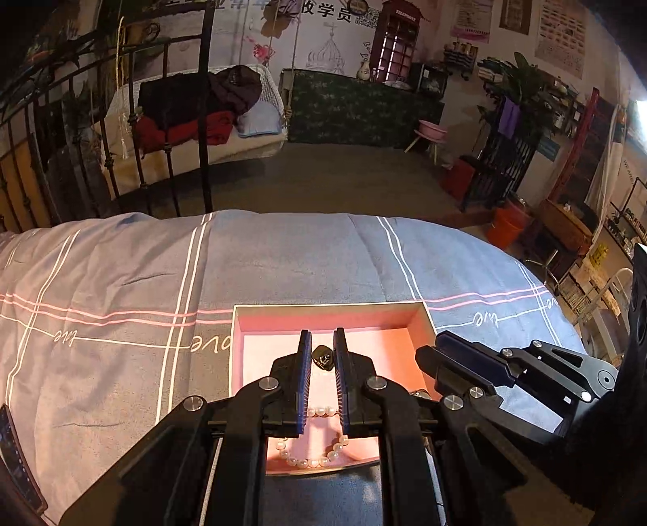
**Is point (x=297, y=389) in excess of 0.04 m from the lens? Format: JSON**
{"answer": true}

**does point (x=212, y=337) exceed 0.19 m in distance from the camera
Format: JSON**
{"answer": true}

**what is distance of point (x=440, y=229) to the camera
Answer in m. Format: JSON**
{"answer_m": 0.450}

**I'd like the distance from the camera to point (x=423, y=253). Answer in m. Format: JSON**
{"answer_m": 0.391}

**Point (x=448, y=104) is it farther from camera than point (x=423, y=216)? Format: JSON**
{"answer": true}

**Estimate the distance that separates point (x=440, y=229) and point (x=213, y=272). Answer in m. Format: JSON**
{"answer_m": 0.414}

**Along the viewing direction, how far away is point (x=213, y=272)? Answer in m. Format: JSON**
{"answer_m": 0.309}

